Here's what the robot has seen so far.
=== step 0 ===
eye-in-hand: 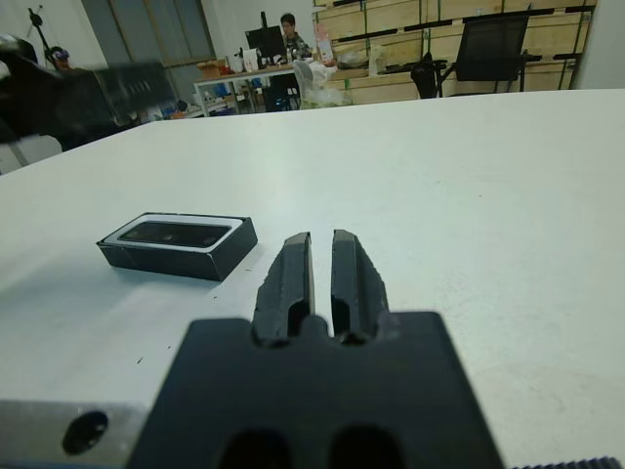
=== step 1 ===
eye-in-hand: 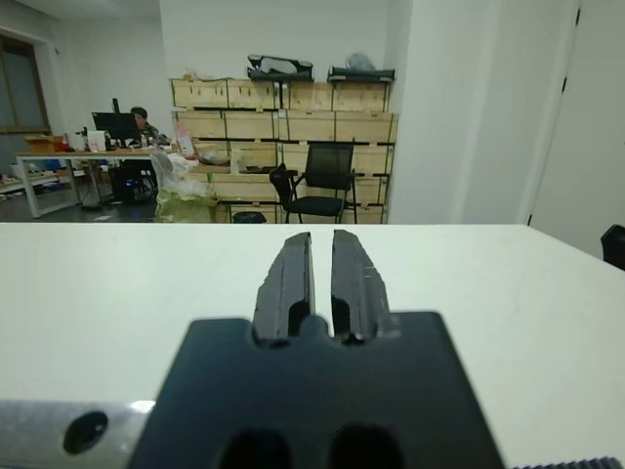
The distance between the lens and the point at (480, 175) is 2.68 m.
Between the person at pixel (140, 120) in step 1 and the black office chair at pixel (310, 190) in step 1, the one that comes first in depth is the black office chair.
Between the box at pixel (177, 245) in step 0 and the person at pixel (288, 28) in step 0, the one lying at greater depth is the person.
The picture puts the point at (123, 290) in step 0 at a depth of 0.20 m.
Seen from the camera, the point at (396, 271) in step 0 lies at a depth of 0.18 m.
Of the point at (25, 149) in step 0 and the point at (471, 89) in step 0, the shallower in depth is the point at (471, 89) in step 0.
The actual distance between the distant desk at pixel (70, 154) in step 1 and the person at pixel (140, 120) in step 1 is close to 0.85 m.
